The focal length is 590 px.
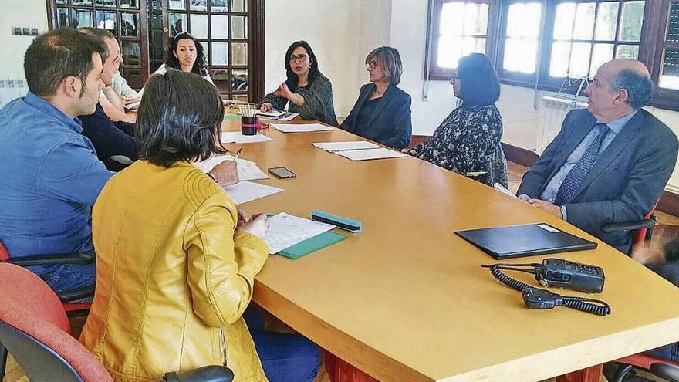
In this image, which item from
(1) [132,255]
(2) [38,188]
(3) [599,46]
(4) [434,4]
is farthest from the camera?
(4) [434,4]

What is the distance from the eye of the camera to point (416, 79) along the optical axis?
6559 millimetres

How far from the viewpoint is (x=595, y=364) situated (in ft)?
3.75

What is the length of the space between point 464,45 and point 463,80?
11.5 ft

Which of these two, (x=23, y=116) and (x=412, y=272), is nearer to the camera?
(x=412, y=272)

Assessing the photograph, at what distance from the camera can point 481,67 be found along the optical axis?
3.15m

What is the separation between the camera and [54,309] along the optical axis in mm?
1317

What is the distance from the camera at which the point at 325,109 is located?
4.04 meters

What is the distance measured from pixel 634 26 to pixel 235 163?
399 centimetres

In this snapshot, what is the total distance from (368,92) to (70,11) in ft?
11.8

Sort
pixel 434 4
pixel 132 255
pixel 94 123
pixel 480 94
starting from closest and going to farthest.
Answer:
pixel 132 255, pixel 94 123, pixel 480 94, pixel 434 4

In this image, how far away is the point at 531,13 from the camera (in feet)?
19.4

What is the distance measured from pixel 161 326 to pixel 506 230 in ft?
3.31

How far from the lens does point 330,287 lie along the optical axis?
133 cm

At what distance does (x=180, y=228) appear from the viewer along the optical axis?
119 cm

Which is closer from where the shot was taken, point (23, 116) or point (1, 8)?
point (23, 116)

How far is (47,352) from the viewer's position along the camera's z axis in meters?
1.00

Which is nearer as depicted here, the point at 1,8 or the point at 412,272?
the point at 412,272

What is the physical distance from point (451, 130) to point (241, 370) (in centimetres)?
219

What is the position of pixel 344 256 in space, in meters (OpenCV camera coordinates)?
(0.01, 0.17, 1.50)

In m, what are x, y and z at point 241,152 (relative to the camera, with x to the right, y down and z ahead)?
(-0.46, -0.18, 2.82)

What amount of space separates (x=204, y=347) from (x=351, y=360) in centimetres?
33

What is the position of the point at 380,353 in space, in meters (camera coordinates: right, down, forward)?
(0.07, 0.29, 1.07)
